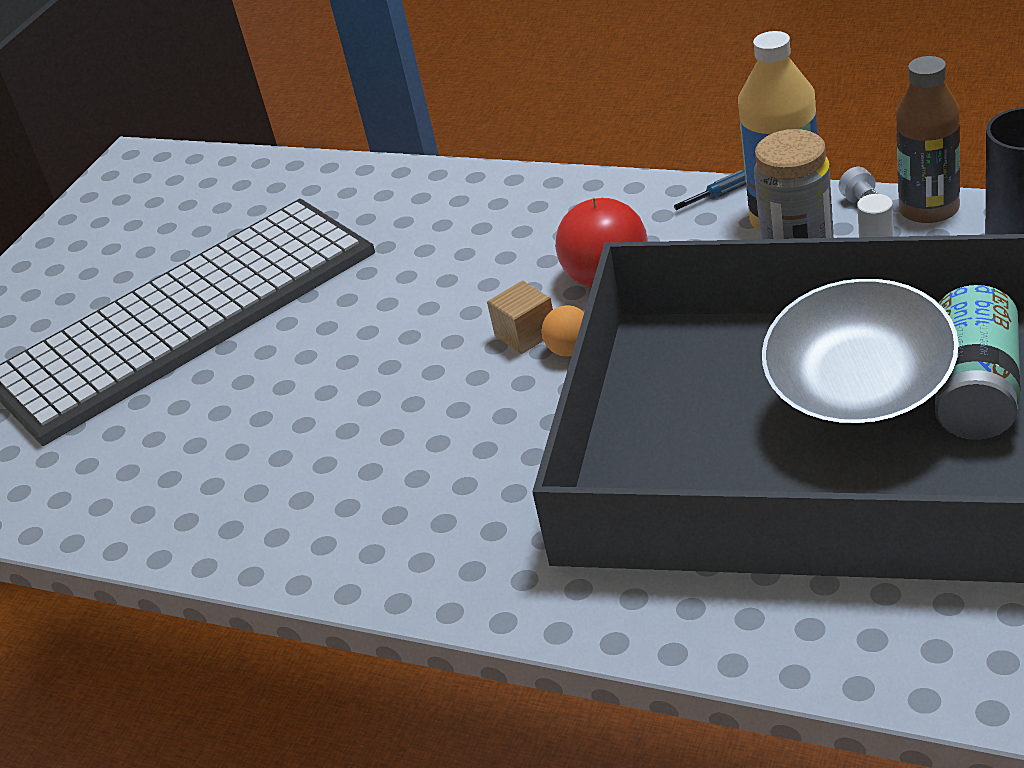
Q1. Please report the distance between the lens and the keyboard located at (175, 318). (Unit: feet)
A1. 4.8 feet

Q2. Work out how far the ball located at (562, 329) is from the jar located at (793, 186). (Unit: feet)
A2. 0.7 feet

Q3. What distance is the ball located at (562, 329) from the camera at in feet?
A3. 4.4 feet

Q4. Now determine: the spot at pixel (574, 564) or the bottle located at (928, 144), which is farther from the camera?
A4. The bottle located at (928, 144)

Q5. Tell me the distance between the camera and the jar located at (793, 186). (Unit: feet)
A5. 4.3 feet

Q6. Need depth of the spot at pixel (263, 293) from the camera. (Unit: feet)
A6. 4.9 feet

